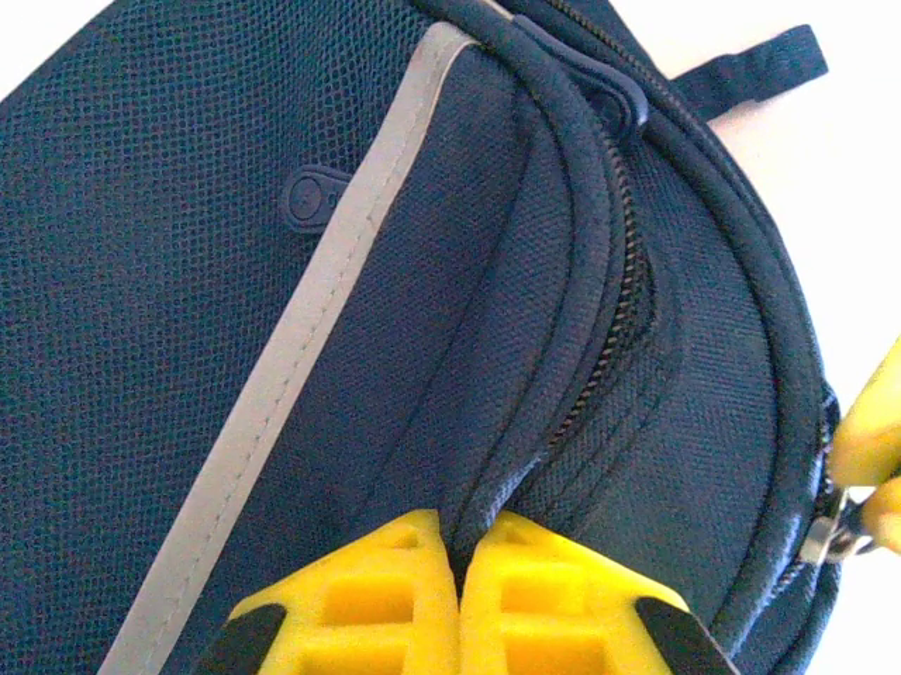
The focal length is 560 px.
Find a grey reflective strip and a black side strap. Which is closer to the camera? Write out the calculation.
Grey reflective strip: at (211, 509), depth ≈ 11.1 cm
Black side strap: at (758, 73), depth ≈ 22.6 cm
Comparison: 11.1 < 22.6
Closer to the camera: grey reflective strip
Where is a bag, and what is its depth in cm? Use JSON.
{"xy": [448, 218], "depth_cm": 10.0}
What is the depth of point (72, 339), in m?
0.118
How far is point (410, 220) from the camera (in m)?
0.103
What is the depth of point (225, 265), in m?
0.116
